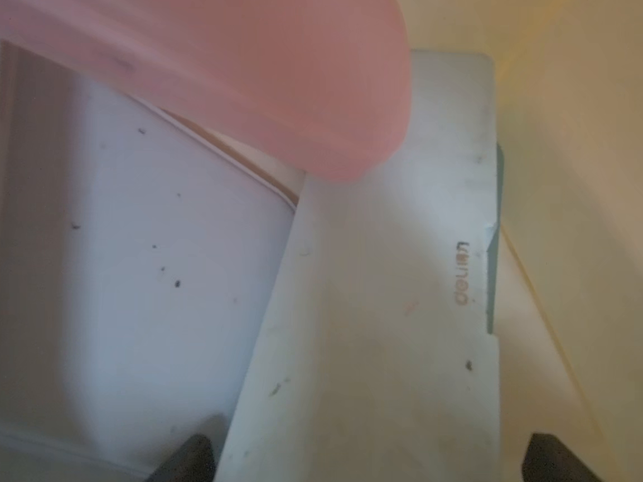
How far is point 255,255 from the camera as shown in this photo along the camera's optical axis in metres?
0.117

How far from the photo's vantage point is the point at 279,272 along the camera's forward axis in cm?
11.6

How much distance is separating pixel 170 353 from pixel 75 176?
1.86 inches

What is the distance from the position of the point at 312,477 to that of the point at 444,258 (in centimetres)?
5.8

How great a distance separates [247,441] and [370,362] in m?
0.034

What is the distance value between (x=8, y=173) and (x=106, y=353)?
4.4 cm

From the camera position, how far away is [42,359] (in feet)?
0.312

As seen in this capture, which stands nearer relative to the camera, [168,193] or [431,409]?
[431,409]

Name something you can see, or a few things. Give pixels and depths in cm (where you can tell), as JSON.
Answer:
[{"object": "white pencil case", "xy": [370, 346], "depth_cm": 9.9}, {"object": "pink case", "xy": [197, 28]}]

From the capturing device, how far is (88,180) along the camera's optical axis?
10.1cm

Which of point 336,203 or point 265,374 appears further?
point 336,203

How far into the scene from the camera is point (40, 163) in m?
0.096

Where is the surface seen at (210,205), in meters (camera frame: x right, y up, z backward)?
(-0.032, 0.010, -0.116)

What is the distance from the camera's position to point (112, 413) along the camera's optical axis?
101 mm

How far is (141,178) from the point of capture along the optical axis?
109mm

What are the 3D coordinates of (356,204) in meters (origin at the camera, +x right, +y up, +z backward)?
(0.012, 0.011, -0.119)

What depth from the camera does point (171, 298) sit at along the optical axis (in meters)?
0.106
